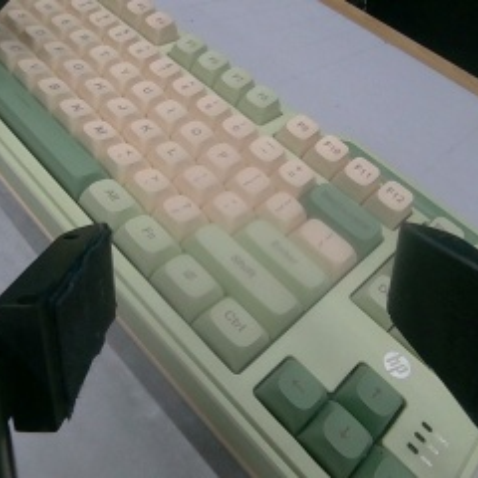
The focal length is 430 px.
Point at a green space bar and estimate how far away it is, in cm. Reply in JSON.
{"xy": [64, 158], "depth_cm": 18.1}
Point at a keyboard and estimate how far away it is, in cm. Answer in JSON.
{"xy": [130, 130], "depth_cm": 19.9}
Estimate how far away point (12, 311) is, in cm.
6.6
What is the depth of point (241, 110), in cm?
22.9
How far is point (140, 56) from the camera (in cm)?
23.4
